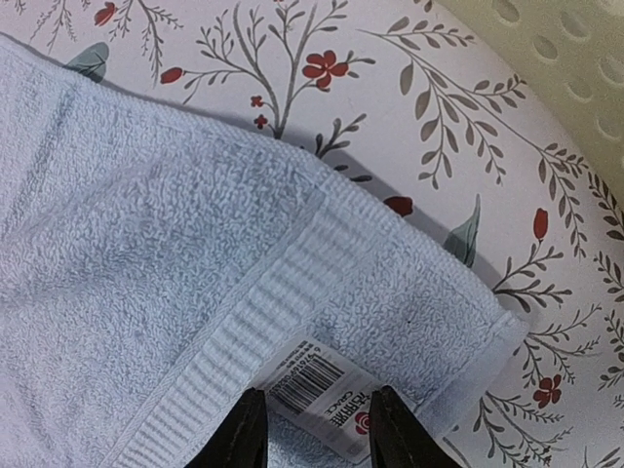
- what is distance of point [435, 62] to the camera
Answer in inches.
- Roughly 3.6 inches from the viewpoint.
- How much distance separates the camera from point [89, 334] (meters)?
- 0.096 meters from the camera.
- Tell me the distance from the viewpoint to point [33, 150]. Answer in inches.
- The depth is 3.9 inches.
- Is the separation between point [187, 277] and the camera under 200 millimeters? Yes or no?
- yes
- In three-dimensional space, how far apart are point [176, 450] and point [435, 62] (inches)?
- I get 6.3 inches.
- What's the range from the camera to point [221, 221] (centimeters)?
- Close to 9.1 centimeters.
